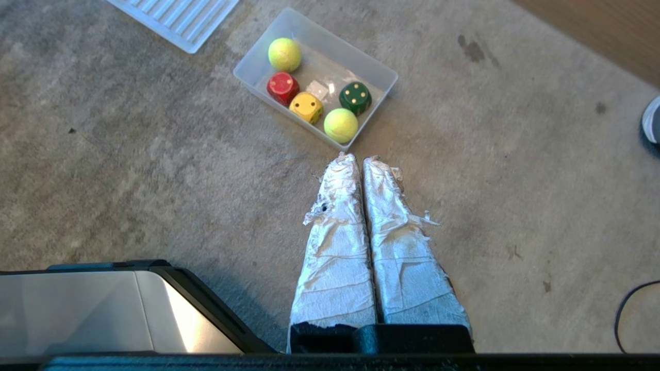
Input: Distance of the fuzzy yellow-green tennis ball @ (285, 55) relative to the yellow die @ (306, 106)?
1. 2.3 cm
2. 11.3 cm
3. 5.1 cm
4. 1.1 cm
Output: 2
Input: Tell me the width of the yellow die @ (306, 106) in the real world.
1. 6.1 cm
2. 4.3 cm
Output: 1
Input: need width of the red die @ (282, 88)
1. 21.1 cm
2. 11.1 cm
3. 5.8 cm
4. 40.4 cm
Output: 3
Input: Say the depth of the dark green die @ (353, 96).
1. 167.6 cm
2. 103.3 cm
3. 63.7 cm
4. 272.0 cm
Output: 3
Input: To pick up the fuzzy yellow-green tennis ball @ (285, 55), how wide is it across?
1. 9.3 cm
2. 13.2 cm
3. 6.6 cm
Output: 3
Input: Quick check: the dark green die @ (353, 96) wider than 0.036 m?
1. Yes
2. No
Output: 1
